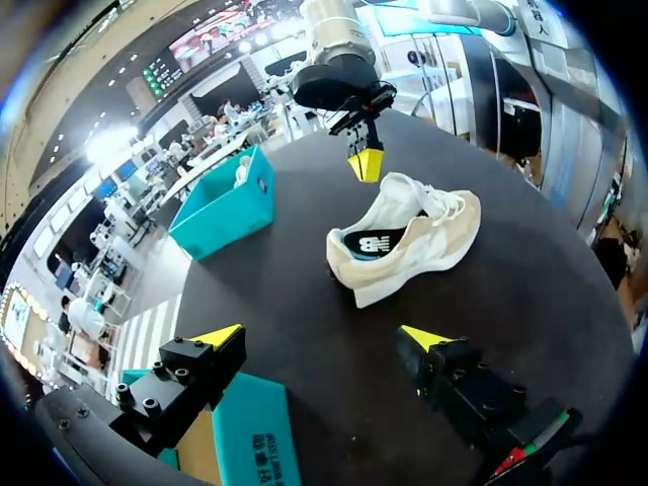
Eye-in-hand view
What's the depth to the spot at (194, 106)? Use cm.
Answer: 449.0 cm
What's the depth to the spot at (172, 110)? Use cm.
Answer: 427.8 cm
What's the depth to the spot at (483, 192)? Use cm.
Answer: 35.8 cm
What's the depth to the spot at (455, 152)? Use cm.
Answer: 48.0 cm
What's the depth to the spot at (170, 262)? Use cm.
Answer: 252.4 cm
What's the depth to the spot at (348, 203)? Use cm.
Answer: 49.8 cm
